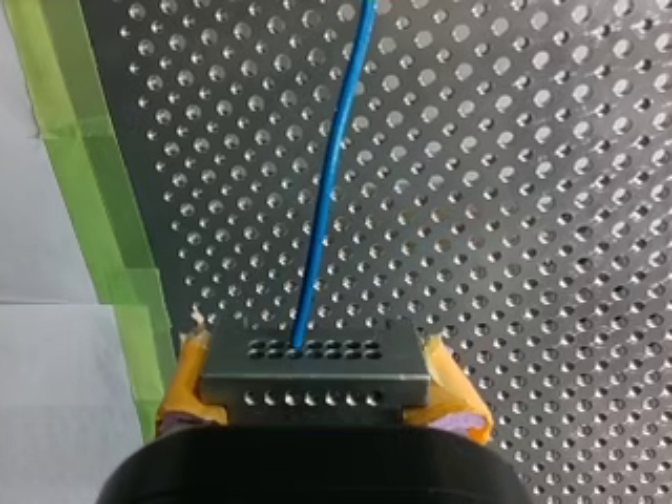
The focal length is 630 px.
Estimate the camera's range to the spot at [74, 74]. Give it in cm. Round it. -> Approximately 38 cm.
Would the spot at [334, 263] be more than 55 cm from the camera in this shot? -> No.
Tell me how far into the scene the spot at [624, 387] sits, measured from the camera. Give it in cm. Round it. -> Approximately 41 cm.
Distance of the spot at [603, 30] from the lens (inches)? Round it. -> Approximately 13 in.
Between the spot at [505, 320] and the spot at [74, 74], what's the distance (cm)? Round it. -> Approximately 31 cm.
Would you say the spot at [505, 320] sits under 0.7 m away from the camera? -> Yes.
